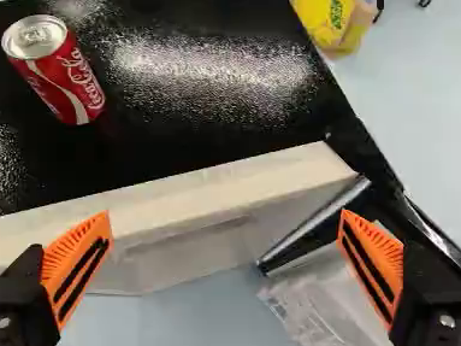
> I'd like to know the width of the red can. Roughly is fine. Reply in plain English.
The breadth of the red can is about 6 cm.
